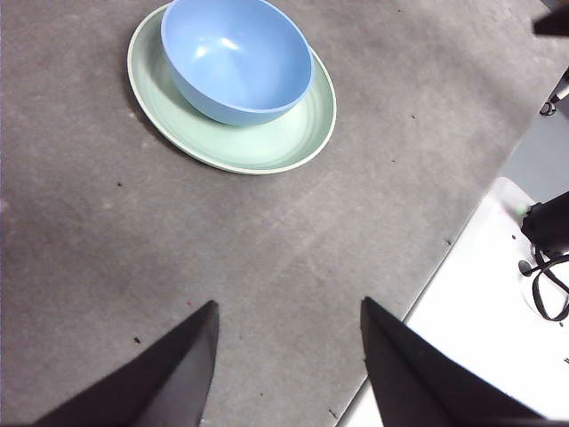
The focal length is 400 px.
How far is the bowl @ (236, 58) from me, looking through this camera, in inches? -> approx. 16 in
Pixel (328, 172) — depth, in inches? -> approx. 16 in
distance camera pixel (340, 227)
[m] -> approx. 0.39 m
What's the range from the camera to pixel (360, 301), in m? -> approx. 0.37 m
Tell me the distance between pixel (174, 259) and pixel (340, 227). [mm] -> approx. 160 mm
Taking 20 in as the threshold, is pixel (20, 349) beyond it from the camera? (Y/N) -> N
